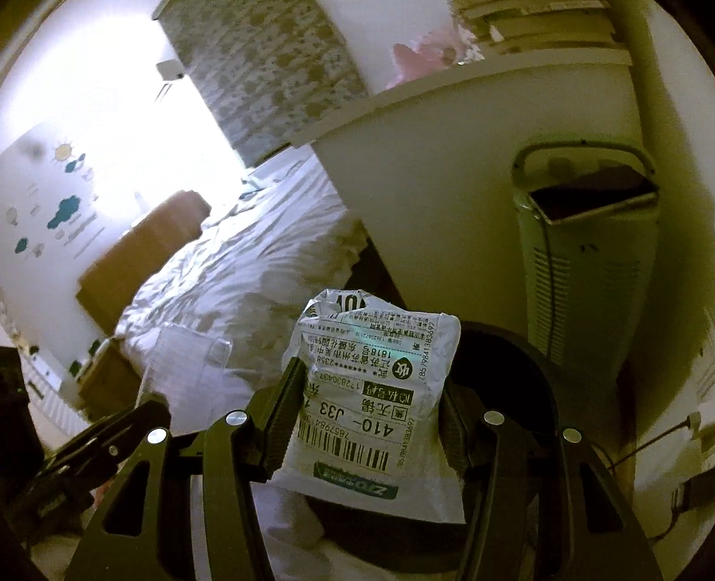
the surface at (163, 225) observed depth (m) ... 2.110
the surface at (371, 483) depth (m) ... 0.091
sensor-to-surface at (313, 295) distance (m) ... 0.762
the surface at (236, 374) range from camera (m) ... 0.342
